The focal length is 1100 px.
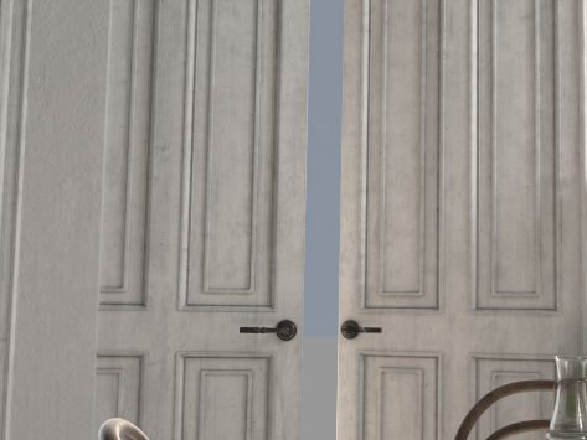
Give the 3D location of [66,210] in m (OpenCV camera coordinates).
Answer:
(-0.87, -0.04, 4.35)

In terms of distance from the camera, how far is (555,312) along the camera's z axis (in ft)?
13.8

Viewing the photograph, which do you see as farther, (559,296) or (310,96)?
(310,96)

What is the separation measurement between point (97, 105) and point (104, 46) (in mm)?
239

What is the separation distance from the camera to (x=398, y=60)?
464cm

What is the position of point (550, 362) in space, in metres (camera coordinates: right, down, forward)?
(1.00, 0.56, 4.23)

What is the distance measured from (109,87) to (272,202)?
0.79 meters

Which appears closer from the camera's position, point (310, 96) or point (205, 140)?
point (205, 140)

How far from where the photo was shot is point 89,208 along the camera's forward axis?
4348 millimetres

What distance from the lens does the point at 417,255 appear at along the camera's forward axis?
4.53m

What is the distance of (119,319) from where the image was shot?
4320mm

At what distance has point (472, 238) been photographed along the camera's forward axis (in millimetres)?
4402

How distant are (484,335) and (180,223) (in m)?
1.27

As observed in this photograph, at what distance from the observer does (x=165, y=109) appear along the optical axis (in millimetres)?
4376

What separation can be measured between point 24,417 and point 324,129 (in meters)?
41.3

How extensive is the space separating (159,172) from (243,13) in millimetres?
721

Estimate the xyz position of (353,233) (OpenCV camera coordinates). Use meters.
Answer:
(0.25, 0.06, 4.65)

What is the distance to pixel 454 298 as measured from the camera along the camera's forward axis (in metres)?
4.41

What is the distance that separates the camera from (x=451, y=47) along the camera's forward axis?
4510 mm

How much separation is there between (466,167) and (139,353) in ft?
4.86

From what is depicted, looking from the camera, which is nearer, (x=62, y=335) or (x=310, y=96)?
(x=62, y=335)
